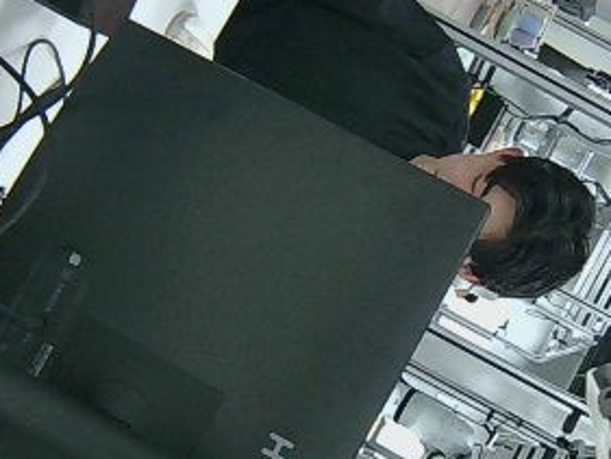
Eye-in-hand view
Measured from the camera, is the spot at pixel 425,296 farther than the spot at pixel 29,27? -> nope
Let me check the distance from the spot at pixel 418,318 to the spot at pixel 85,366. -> 238 mm
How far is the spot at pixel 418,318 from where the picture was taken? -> The camera is 698 mm from the spot at pixel 418,318.
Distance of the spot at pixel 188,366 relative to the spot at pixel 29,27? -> Around 354 mm, point to point.
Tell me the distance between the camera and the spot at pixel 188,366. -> Roughly 721 mm from the viewpoint.
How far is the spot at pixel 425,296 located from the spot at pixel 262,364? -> Approximately 123 mm.
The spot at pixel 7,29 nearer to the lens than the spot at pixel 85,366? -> nope
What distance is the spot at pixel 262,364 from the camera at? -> Close to 710 mm.
